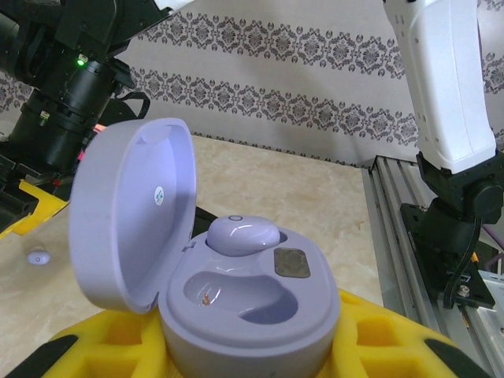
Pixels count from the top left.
A tray lid slides in from the camera's right side. Which is hidden last: the lilac plastic earbud at pixel [235, 235] or the lid? the lid
From the camera's angle, does the lilac plastic earbud at pixel [235, 235] head right if it's pushed away from the lid? yes
